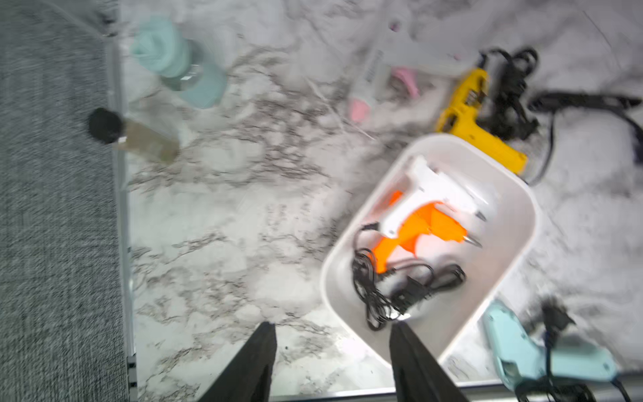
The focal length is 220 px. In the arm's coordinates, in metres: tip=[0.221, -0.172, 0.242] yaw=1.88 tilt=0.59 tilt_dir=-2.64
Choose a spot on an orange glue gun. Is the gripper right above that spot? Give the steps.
Orange glue gun: pixel (417, 229)
Where the gripper would land: (349, 261)
Gap right in the image ≈ 0.090 m
Gap up in the image ≈ 0.042 m
Image right, in the arm's axes = (cos(yaw), sin(yaw)) = (cos(1.88), sin(1.88)) = (-0.304, 0.953)
Image up, in the arm's axes = (-sin(yaw), cos(yaw)) = (-0.953, -0.304)
Move = gap right × image right + gap up × image up = 0.090 × (-0.304, 0.953) + 0.042 × (-0.953, -0.304) = (-0.067, 0.073) m
Goal = tip + move = (0.221, -0.172) + (-0.067, 0.073) = (0.154, -0.099) m
Distance to move = √((-0.067)² + 0.073²) = 0.099 m
Lined up (within 0.02 m)? 0.099 ≥ 0.02, so no
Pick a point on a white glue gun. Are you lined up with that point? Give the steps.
White glue gun: pixel (434, 194)
Where the gripper would land: (349, 261)
Gap right in the image ≈ 0.109 m
Gap up in the image ≈ 0.083 m
Image right, in the arm's axes = (cos(yaw), sin(yaw)) = (cos(1.88), sin(1.88)) = (-0.304, 0.953)
Image up, in the arm's axes = (-sin(yaw), cos(yaw)) = (-0.953, -0.304)
Move = gap right × image right + gap up × image up = 0.109 × (-0.304, 0.953) + 0.083 × (-0.953, -0.304) = (-0.112, 0.079) m
Goal = tip + move = (0.221, -0.172) + (-0.112, 0.079) = (0.109, -0.093) m
Distance to move = √((-0.112)² + 0.079²) = 0.137 m
Lined up (within 0.02 m)? 0.137 ≥ 0.02, so no
